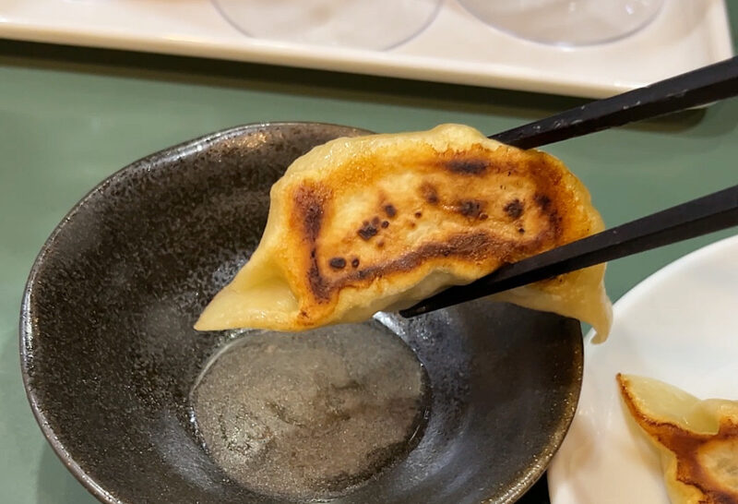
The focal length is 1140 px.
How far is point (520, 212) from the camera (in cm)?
22.8
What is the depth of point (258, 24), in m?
0.335
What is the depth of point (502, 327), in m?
0.258
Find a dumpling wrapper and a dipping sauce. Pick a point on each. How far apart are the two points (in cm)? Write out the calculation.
Dumpling wrapper: at (409, 232), depth ≈ 22.6 cm
Dipping sauce: at (311, 408), depth ≈ 25.7 cm
Gap in the image plane ≈ 4.4 cm
Depth gap = 25.7 - 22.6 = 3.1 cm
Distance = √(gap in the image plane² + depth gap²) = √(4.4² + 3.1²) = 5.4 cm
